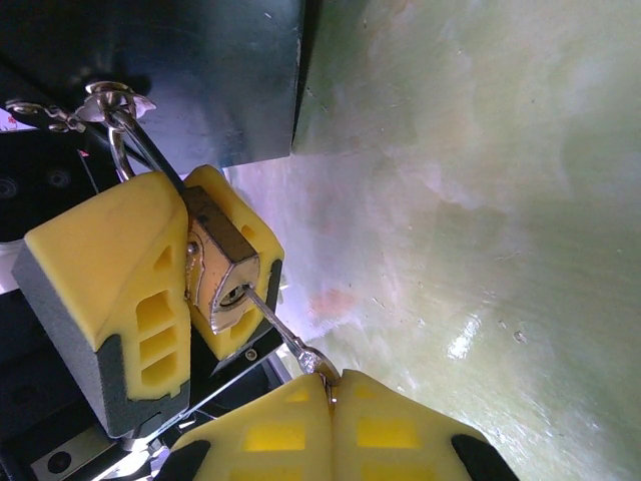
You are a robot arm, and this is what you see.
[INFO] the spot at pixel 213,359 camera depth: 135 mm
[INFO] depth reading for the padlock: 89 mm
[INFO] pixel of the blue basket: no blue basket in view
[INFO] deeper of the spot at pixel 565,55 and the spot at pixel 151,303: the spot at pixel 151,303
